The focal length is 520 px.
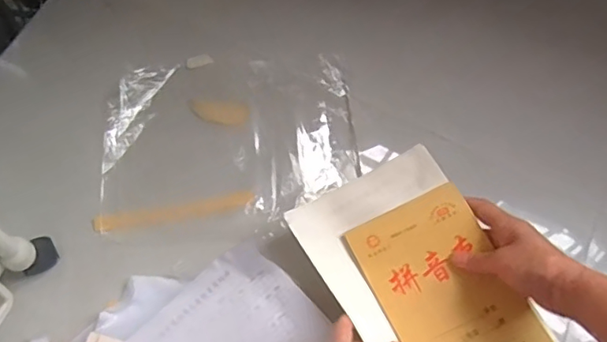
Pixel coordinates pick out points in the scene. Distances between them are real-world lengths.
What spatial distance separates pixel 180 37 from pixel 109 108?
161mm

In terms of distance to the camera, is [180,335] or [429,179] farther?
[429,179]

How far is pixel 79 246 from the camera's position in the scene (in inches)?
23.12

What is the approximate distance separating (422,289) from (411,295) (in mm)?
13

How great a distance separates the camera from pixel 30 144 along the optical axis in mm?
606

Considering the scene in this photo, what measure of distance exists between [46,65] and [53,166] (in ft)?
0.52

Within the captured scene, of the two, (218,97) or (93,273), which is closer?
(93,273)

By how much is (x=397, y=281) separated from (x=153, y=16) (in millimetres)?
505

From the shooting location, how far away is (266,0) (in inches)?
30.87

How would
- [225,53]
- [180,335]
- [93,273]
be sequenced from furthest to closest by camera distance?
[225,53]
[93,273]
[180,335]

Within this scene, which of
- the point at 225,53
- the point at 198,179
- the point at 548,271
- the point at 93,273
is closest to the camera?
the point at 548,271

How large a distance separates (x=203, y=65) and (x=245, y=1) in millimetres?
141

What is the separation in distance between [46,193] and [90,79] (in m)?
0.17

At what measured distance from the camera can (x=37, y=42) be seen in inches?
26.78

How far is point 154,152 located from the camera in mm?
644

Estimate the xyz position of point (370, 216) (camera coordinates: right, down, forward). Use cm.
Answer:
(7.1, 4.9, 58.8)

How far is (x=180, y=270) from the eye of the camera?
0.59 m

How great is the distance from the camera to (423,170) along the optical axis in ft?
1.96

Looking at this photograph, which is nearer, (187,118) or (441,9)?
(187,118)

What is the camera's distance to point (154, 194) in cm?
63.0

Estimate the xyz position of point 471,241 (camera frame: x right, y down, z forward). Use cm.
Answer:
(16.8, 7.2, 56.4)

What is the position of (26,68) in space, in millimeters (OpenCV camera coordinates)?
(-375, -139, 662)

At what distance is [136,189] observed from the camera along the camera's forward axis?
0.63 metres
